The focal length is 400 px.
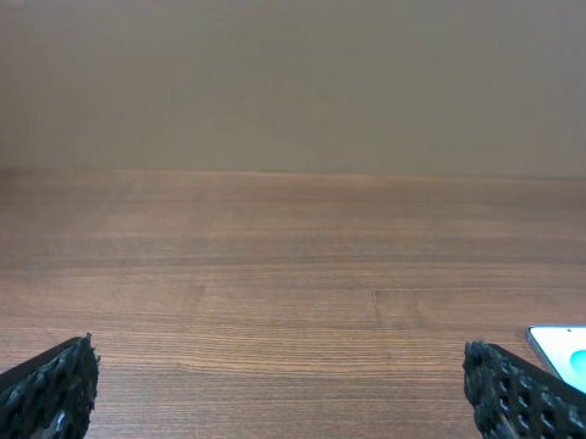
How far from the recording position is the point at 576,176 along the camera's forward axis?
634 millimetres

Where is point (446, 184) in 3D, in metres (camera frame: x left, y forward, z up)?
(-0.232, 0.602, 0.053)

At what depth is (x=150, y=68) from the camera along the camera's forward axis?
559 mm

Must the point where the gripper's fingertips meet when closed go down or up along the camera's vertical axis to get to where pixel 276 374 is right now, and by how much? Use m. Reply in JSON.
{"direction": "down", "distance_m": 0.084}

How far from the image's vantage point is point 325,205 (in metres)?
0.535

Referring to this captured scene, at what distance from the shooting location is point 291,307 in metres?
0.362

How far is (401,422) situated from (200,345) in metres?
0.162

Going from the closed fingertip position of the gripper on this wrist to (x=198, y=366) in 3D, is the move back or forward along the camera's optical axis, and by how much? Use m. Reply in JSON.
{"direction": "forward", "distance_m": 0.207}

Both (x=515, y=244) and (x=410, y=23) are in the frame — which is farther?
(x=410, y=23)

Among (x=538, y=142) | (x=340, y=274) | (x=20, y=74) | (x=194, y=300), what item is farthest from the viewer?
(x=538, y=142)

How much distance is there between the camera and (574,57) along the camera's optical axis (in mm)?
543

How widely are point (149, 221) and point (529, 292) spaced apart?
0.429 metres

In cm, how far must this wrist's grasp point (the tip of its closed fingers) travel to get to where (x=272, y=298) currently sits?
28.1

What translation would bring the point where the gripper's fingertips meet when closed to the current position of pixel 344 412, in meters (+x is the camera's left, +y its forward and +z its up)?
(-0.038, 0.177, -0.100)

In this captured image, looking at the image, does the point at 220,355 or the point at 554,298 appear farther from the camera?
the point at 554,298

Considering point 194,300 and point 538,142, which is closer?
point 194,300

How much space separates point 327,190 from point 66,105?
41.0 cm

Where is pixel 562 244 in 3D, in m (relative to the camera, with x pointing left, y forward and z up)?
(-0.315, 0.463, -0.029)

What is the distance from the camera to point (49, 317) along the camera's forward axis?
0.343 metres

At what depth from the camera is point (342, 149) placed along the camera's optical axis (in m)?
0.615

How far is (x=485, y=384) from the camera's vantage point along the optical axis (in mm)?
91

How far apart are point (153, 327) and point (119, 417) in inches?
3.30

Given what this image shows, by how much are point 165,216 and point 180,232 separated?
46 mm

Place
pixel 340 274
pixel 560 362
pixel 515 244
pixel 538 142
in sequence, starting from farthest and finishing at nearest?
pixel 538 142, pixel 515 244, pixel 340 274, pixel 560 362

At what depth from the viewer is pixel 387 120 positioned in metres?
0.591

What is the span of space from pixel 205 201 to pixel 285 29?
10.05 inches

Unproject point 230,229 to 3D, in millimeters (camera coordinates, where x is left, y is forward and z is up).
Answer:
(76, 477, -13)
